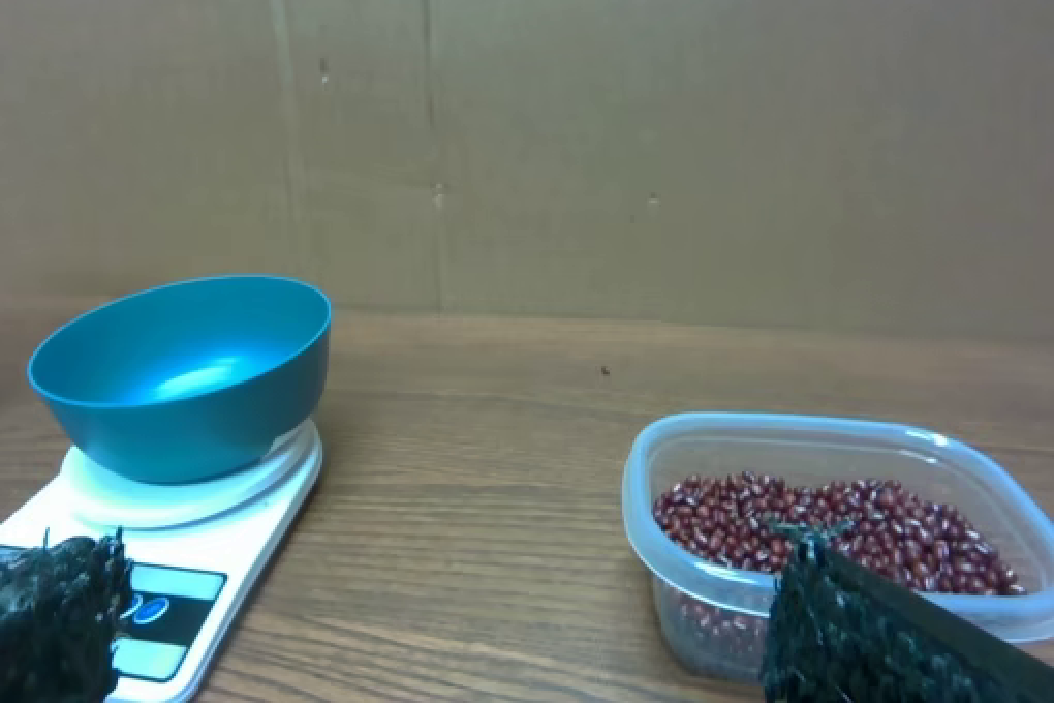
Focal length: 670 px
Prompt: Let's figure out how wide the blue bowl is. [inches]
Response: Approx. 5.4 inches.

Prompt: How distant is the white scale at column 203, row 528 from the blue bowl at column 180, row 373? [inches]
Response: Approx. 5.4 inches.

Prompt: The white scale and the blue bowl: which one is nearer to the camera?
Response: The white scale.

